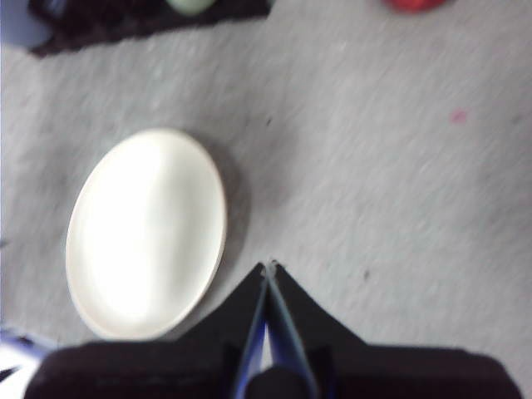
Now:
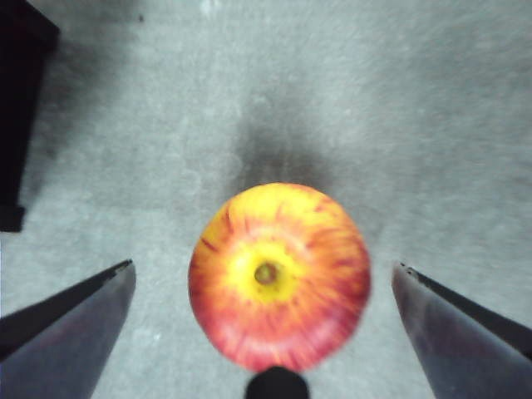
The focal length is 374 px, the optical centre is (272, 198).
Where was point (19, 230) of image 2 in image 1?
[265, 17]
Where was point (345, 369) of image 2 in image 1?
[461, 38]
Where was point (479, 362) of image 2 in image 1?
on the gripper
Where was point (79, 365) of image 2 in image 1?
on the gripper
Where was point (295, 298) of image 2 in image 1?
out of view
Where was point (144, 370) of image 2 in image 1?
[333, 68]
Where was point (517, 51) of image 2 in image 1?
out of view
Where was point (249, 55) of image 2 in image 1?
out of view
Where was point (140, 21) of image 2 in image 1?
out of view
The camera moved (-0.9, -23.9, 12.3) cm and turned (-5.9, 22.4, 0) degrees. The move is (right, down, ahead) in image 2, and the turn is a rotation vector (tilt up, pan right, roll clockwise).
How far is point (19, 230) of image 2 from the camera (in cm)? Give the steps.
Same point in image 1: (265, 17)
Lens distortion: small
Without the rotation = (265, 17) rotated by (5.9, -22.4, 0) degrees = (104, -54)
Parallax in y = -54 - 230 = -284 px
Pixels from centre = -54 - 198 = -252 px
Depth = (focal length * move down - pixels from centre * move ahead) / parallax = (374 * (-23.9) - (-252) * 12.3) / (-284) = (-8938.6 - (-3099.6)) / (-284) = -5839 / (-284) = 20.6 cm
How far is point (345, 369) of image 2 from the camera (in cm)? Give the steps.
Same point in image 1: (461, 38)
Lens distortion: small
Without the rotation = (461, 38) rotated by (5.9, -22.4, 0) degrees = (305, 11)
Parallax in y = 11 - 369 = -358 px
Pixels from centre = 11 - 198 = -187 px
Depth = (focal length * move down - pixels from centre * move ahead) / parallax = (374 * (-23.9) - (-187) * 12.3) / (-358) = (-8938.6 - (-2300.1)) / (-358) = -6638.5 / (-358) = 18.5 cm
